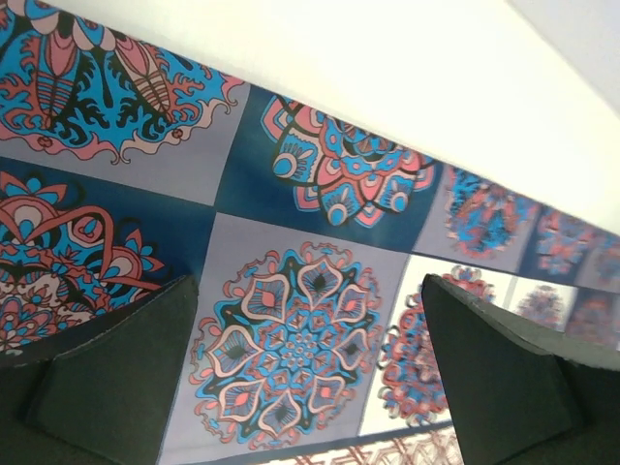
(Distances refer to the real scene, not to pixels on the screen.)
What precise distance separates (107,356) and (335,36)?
14.7 centimetres

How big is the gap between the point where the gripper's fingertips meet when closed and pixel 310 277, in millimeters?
31

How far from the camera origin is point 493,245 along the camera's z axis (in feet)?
0.839

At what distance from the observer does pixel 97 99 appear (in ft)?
0.383

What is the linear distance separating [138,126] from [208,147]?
25 mm

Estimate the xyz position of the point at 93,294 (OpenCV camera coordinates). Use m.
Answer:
(-0.076, 0.020, 0.131)

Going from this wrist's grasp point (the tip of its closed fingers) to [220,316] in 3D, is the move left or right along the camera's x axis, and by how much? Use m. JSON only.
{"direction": "left", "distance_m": 0.037}

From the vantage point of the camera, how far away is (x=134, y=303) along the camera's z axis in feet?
0.361

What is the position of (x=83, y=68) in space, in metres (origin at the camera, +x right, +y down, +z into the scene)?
(-0.069, -0.051, 0.113)

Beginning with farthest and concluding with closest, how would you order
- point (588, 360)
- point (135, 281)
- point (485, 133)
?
point (485, 133) > point (135, 281) > point (588, 360)

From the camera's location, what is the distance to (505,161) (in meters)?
0.243

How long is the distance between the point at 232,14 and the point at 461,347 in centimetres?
13.7

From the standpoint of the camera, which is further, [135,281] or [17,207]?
[135,281]

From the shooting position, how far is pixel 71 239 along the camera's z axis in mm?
123

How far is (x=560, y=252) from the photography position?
311 millimetres

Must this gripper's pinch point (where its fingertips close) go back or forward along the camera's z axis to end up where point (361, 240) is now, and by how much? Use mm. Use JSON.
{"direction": "forward", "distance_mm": 42}

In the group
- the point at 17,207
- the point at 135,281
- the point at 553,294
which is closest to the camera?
the point at 17,207

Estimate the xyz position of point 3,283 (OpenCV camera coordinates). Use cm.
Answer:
(-9.6, 1.4, 11.6)

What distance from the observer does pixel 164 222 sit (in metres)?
0.138

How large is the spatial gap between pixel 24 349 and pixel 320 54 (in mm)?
143

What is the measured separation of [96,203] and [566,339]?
138 mm

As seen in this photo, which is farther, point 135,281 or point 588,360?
point 135,281

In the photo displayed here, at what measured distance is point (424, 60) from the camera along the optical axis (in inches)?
7.45

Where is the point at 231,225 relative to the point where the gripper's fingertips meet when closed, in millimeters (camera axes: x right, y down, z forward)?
(-31, -23, 4)

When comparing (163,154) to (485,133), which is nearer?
(163,154)

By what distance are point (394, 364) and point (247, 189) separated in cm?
14.3

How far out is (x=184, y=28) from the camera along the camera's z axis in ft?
0.426
